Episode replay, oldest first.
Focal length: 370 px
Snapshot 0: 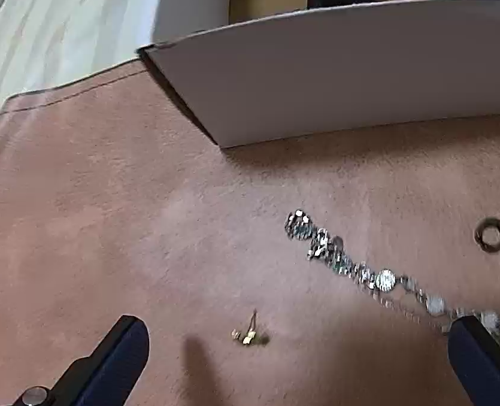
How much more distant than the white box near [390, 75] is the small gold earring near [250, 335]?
2.2 cm.
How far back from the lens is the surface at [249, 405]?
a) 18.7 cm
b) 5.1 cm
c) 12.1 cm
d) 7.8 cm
c)
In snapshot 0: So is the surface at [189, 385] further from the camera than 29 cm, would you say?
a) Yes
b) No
b)
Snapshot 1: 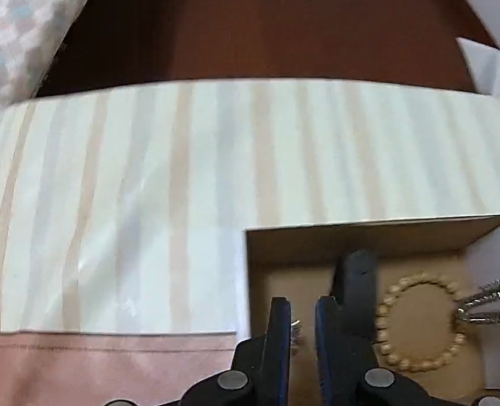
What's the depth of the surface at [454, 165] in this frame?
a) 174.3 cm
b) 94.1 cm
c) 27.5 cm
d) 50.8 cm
c)
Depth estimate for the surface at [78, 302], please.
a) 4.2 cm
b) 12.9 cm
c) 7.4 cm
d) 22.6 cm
d)
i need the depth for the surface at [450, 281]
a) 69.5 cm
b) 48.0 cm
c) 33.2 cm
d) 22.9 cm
d)
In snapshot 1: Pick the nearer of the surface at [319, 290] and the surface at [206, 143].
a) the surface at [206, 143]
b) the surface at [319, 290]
b)
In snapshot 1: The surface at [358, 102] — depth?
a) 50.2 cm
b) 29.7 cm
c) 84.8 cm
b)
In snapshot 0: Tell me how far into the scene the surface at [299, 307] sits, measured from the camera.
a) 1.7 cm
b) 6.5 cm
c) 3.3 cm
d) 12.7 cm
d)
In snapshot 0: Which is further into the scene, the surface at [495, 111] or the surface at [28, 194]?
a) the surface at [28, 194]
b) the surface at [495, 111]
a)
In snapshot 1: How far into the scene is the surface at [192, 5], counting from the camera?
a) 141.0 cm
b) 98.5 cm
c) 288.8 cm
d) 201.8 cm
b)
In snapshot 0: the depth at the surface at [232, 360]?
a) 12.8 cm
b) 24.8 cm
a)
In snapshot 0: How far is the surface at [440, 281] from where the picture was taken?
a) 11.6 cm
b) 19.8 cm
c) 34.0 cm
a)
